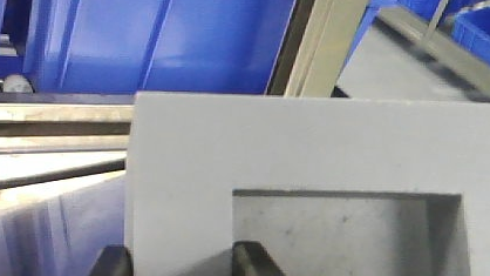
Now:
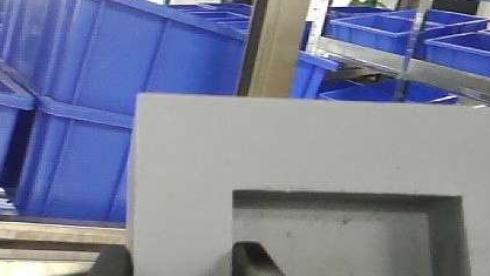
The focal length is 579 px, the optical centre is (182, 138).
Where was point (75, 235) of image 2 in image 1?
[99, 115]
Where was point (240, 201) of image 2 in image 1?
moved
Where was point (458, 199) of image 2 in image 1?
moved
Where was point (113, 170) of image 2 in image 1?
[145, 27]
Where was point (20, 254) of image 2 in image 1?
[31, 143]
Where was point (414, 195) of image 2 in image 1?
moved
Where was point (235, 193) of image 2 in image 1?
moved
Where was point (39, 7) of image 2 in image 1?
out of view
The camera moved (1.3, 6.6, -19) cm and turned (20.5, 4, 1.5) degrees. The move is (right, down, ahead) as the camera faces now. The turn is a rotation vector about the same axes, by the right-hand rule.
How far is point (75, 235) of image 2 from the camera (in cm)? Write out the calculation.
Match in image 1: (99, 115)
Lens distortion: small
Corrected for the turn = (99, 115) rotated by (-20.5, -4, -1.5) degrees = (54, 333)
Disparity in y = 333 − 235 = 98 px
Pixels from centre = 333 − 138 = 195 px
Depth = (focal length × move down − pixels from centre × move ahead) ÷ disparity = (579 × 6.6 − 195 × (-19)) ÷ 98 = (3821.4 − (-3705)) ÷ 98 = 7526.4 ÷ 98 = 76.8 cm
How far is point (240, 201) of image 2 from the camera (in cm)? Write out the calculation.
Match in image 1: it moved, so can't triangulate
Depth by eye ≈ 12.3 cm
